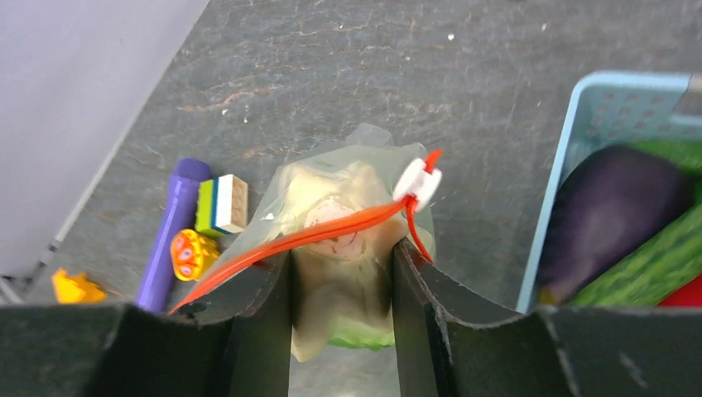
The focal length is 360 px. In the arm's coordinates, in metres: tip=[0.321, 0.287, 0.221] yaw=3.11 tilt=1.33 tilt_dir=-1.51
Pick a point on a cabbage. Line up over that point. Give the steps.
Cabbage: pixel (343, 289)
Going straight down, the gripper lands at: (345, 239)
Error right in the image ~ 0.005 m
Error up in the image ~ -0.023 m
Image right, in the arm's axes = (cos(yaw), sin(yaw)) = (cos(3.11), sin(3.11)) = (-1.000, 0.032)
Image up, in the arm's axes = (-sin(yaw), cos(yaw)) = (-0.032, -1.000)
Move = error right * image right + error up * image up = 0.005 * (-1.000, 0.032) + (-0.023) * (-0.032, -1.000) = (-0.004, 0.023) m
New position = tip + move = (0.321, 0.287) + (-0.004, 0.023) = (0.317, 0.310) m
Length of the move = sqrt((-0.004)**2 + 0.023**2) = 0.023 m
Lined up before the move (within 0.02 m)? 0.023 >= 0.02, so no
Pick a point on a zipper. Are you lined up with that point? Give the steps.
Zipper: pixel (315, 236)
Going straight down, the gripper lands at: (345, 239)
Error right in the image ~ 0.000 m
Error up in the image ~ -0.008 m
Image right, in the arm's axes = (cos(yaw), sin(yaw)) = (cos(3.11), sin(3.11)) = (-1.000, 0.032)
Image up, in the arm's axes = (-sin(yaw), cos(yaw)) = (-0.032, -1.000)
Move = error right * image right + error up * image up = 0.000 * (-1.000, 0.032) + (-0.008) * (-0.032, -1.000) = (0.000, 0.008) m
New position = tip + move = (0.321, 0.287) + (0.000, 0.008) = (0.321, 0.295) m
Length of the move = sqrt(0.000**2 + 0.008**2) = 0.008 m
Lined up (within 0.02 m)? 0.008 < 0.02, so yes
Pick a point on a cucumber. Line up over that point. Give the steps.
Cucumber: pixel (663, 265)
Going straight down, the gripper lands at: (345, 239)
Error right in the image ~ 0.154 m
Error up in the image ~ 0.004 m
Image right, in the arm's axes = (cos(yaw), sin(yaw)) = (cos(3.11), sin(3.11)) = (-1.000, 0.032)
Image up, in the arm's axes = (-sin(yaw), cos(yaw)) = (-0.032, -1.000)
Move = error right * image right + error up * image up = 0.154 * (-1.000, 0.032) + 0.004 * (-0.032, -1.000) = (-0.154, 0.001) m
New position = tip + move = (0.321, 0.287) + (-0.154, 0.001) = (0.167, 0.288) m
Length of the move = sqrt((-0.154)**2 + 0.001**2) = 0.154 m
Lined up before the move (within 0.02 m)? 0.154 >= 0.02, so no
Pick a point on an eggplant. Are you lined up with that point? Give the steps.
Eggplant: pixel (613, 215)
Going straight down, the gripper lands at: (345, 239)
Error right in the image ~ 0.143 m
Error up in the image ~ 0.043 m
Image right, in the arm's axes = (cos(yaw), sin(yaw)) = (cos(3.11), sin(3.11)) = (-1.000, 0.032)
Image up, in the arm's axes = (-sin(yaw), cos(yaw)) = (-0.032, -1.000)
Move = error right * image right + error up * image up = 0.143 * (-1.000, 0.032) + 0.043 * (-0.032, -1.000) = (-0.144, -0.038) m
New position = tip + move = (0.321, 0.287) + (-0.144, -0.038) = (0.177, 0.249) m
Length of the move = sqrt((-0.144)**2 + (-0.038)**2) = 0.149 m
Lined up (within 0.02 m)? 0.149 >= 0.02, so no
